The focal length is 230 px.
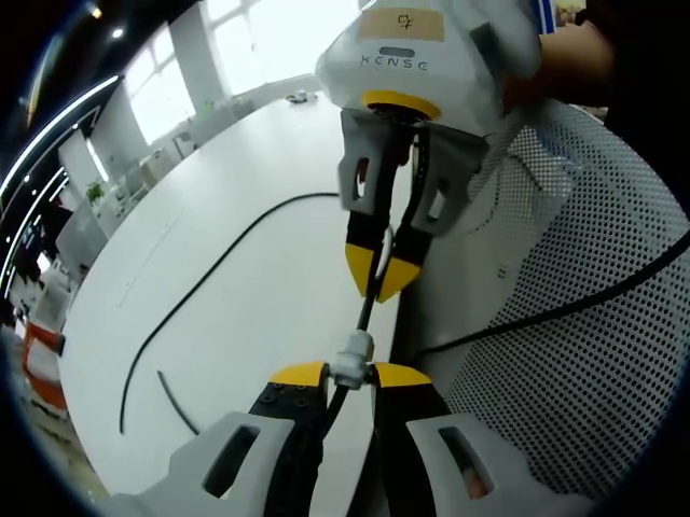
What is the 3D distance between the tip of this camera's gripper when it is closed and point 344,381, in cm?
1.2

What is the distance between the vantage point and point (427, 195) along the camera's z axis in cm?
11.9

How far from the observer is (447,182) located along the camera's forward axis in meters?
0.111

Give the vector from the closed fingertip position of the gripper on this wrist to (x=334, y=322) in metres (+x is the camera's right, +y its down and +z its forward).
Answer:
(-0.018, 0.010, 0.130)

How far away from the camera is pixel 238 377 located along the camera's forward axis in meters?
0.215

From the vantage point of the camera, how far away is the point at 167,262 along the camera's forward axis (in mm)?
372

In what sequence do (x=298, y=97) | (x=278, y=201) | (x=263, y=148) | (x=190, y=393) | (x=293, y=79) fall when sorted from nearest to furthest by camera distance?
(x=190, y=393)
(x=278, y=201)
(x=263, y=148)
(x=298, y=97)
(x=293, y=79)

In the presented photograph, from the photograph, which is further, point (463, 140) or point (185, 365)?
point (185, 365)

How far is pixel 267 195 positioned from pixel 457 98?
453mm

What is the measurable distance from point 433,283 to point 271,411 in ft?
0.758

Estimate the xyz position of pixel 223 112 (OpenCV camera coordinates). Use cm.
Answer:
(-90.1, -108.1, 121.3)

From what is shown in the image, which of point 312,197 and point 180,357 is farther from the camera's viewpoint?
point 312,197

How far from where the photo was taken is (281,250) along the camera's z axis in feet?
1.089

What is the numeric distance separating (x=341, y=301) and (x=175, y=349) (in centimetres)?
25.9

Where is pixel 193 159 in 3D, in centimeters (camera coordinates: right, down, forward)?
(-76.9, -50.5, 86.3)

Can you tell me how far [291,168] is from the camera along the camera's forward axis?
0.509 meters

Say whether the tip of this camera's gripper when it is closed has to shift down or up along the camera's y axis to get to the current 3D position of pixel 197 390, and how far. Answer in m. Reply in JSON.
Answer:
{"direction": "down", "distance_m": 0.103}

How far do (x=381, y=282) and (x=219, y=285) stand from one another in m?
0.262

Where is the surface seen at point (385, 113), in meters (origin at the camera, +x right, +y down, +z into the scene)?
(0.014, -0.053, 0.068)

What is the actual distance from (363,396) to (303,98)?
1.542 m

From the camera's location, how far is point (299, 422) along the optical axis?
0.063 metres

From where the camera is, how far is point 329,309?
25.8cm

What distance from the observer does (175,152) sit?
7.407 ft

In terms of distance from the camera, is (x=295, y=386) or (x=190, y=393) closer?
(x=295, y=386)

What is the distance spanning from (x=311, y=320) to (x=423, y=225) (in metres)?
0.175

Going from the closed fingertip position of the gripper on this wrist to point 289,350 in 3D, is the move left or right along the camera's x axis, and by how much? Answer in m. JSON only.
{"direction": "left", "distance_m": 0.068}

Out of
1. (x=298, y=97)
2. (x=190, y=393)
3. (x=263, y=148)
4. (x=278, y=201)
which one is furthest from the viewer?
(x=298, y=97)
